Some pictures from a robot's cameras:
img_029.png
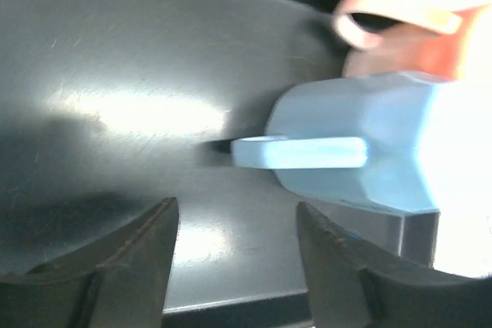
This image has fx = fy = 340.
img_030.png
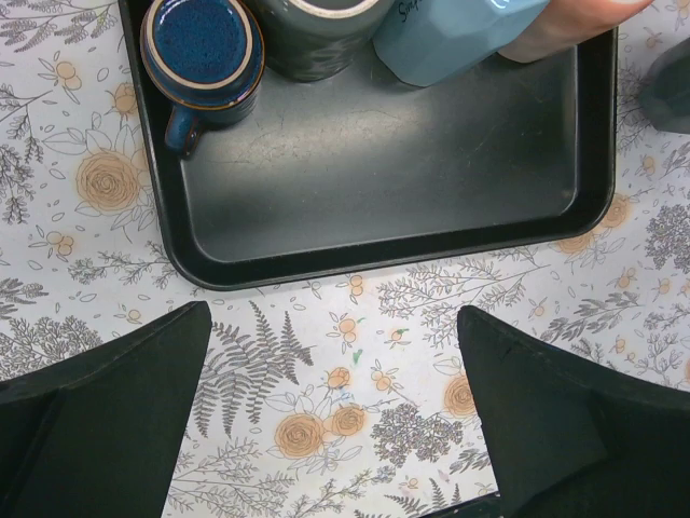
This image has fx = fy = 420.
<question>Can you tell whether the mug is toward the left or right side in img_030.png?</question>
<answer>left</answer>
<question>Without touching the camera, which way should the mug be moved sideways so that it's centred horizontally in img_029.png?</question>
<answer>left</answer>
